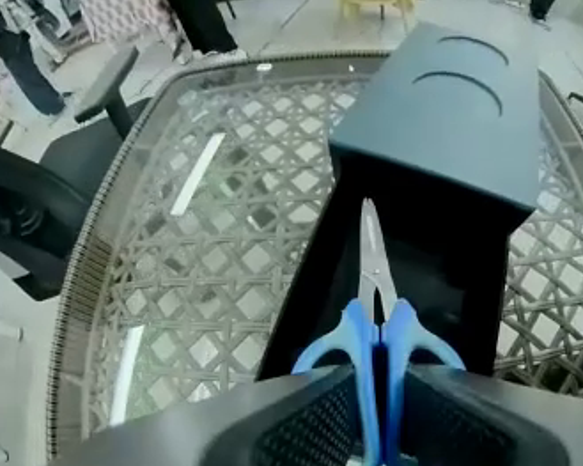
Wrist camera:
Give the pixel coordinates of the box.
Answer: x=445, y=117
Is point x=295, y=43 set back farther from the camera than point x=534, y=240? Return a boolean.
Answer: True
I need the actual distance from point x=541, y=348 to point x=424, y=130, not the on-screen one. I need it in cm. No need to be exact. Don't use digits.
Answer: Twenty centimetres
